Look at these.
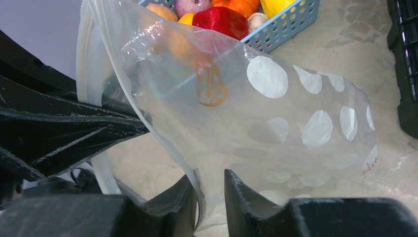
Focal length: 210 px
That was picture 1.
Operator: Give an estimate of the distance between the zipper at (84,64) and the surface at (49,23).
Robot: About 19.6 inches.
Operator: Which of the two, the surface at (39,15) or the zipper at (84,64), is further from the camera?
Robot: The surface at (39,15).
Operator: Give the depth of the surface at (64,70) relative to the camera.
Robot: About 21.2 inches.
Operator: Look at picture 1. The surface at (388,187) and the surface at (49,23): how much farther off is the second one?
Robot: About 8.4 inches.
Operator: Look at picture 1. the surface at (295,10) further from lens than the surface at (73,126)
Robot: Yep.
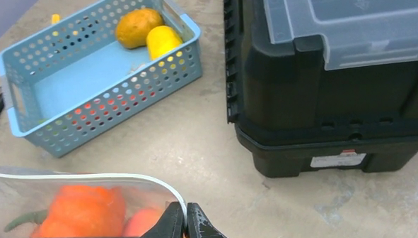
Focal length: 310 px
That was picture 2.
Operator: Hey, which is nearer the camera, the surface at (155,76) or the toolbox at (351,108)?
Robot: The toolbox at (351,108).
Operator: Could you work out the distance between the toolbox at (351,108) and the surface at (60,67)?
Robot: About 20.2 inches.
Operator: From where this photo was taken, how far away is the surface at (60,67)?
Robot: About 22.4 inches.
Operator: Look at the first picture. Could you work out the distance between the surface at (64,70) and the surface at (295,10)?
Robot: About 21.6 inches.
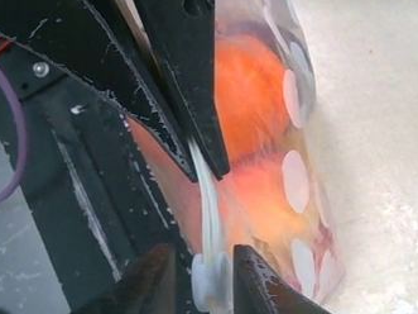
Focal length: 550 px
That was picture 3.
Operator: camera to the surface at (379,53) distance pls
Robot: About 16.6 inches.
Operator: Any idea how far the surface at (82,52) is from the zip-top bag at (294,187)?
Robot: About 5.9 inches.
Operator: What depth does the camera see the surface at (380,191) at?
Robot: About 16.1 inches.
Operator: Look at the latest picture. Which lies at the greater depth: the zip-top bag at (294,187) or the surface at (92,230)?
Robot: The surface at (92,230).
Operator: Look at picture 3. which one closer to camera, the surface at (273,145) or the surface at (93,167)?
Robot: The surface at (273,145).
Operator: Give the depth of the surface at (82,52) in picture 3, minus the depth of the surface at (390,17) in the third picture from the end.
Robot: -7.3 inches.
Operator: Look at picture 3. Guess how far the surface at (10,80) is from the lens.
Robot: About 19.1 inches.
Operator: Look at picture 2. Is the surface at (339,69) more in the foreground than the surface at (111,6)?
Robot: Yep.
